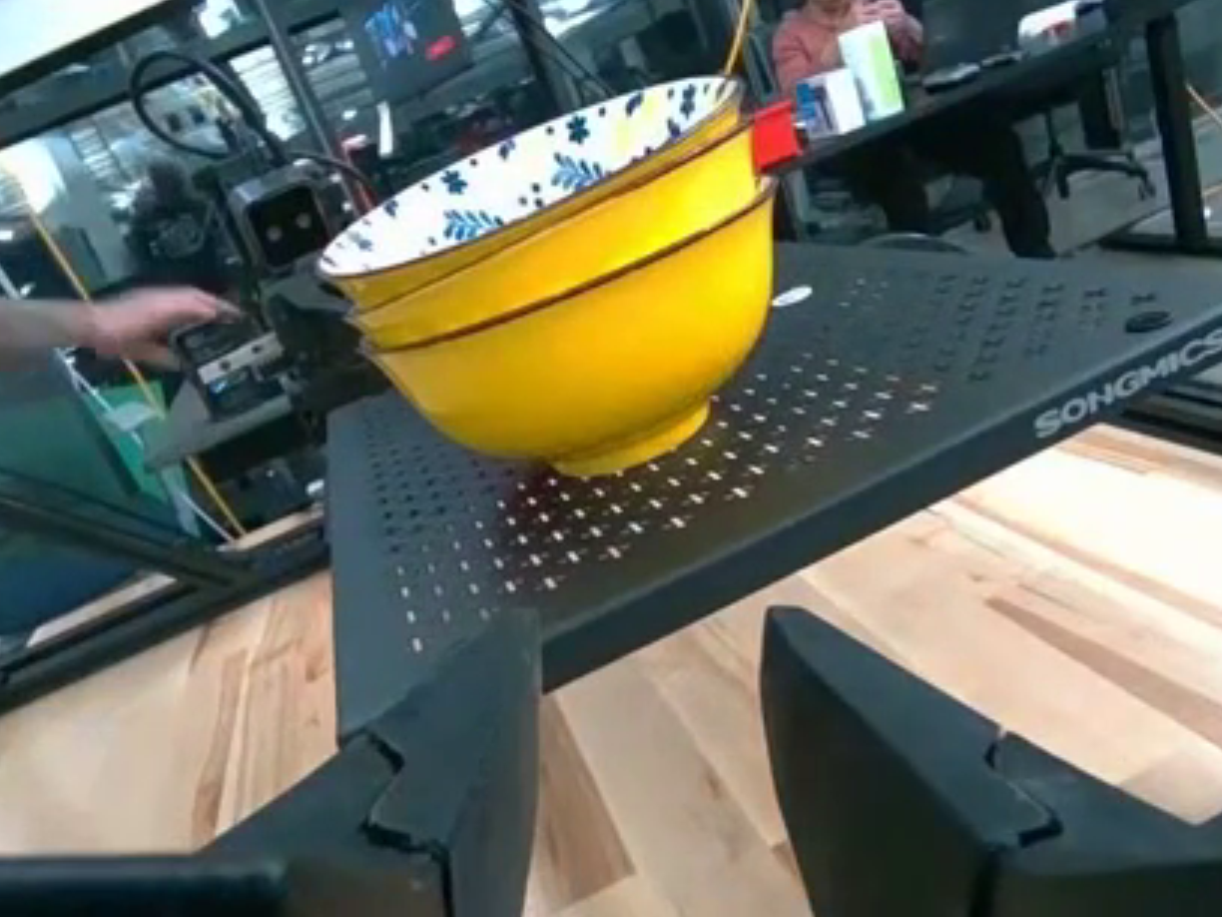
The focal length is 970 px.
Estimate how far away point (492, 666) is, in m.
0.087
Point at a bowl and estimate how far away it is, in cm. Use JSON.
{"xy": [567, 385], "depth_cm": 22.6}
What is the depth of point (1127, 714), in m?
0.325
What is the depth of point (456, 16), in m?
1.268
